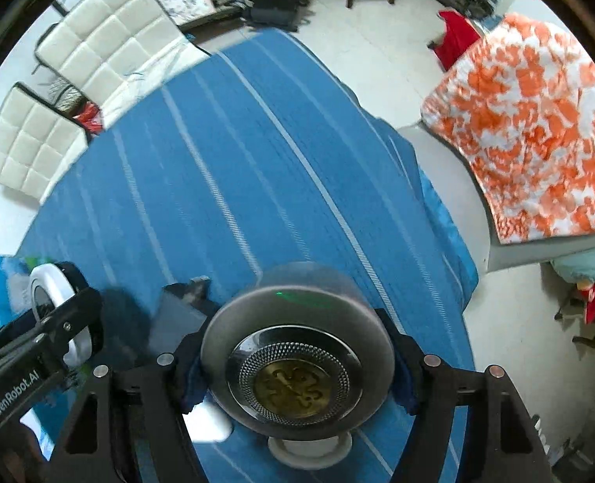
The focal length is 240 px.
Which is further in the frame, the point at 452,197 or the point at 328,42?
the point at 328,42

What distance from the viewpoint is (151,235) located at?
0.17m

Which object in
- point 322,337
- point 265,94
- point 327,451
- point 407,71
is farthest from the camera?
point 407,71

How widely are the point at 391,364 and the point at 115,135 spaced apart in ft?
0.96

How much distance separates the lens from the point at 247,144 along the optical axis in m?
0.17

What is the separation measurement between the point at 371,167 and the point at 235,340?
0.471 ft

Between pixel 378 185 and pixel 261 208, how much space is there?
84 mm

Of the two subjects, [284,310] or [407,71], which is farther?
[407,71]

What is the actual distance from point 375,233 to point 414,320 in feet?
0.23

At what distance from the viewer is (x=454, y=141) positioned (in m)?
0.41

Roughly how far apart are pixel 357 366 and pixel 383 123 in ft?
1.61

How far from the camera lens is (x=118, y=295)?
0.17m

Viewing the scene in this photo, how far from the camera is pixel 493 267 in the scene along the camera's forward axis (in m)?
0.41

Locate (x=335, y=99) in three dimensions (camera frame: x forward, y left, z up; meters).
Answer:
(0.167, -0.030, 0.114)

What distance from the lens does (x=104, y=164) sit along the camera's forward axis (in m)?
0.18

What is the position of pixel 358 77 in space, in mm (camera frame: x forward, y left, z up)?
(912, -286, 769)

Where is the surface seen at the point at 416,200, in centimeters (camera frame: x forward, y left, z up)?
(16.3, -8.9, 3.1)

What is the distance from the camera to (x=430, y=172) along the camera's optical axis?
44.0cm

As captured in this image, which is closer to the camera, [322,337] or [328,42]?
[322,337]

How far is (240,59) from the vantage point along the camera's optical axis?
0.577 ft

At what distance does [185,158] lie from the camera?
6.78 inches

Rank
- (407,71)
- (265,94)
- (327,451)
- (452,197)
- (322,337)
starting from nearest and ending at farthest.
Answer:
(322,337)
(327,451)
(265,94)
(452,197)
(407,71)

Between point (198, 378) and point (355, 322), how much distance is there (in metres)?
0.06
